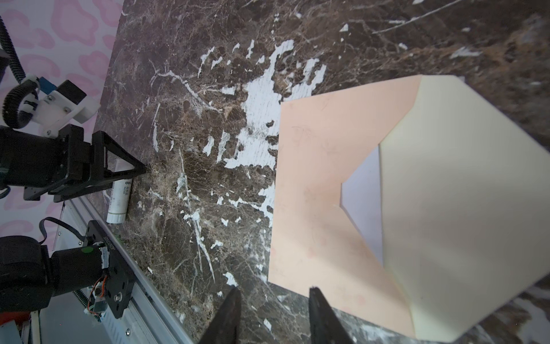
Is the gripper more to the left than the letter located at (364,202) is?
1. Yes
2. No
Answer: 1
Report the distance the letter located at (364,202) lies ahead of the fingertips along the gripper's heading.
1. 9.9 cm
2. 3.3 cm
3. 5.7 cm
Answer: 3
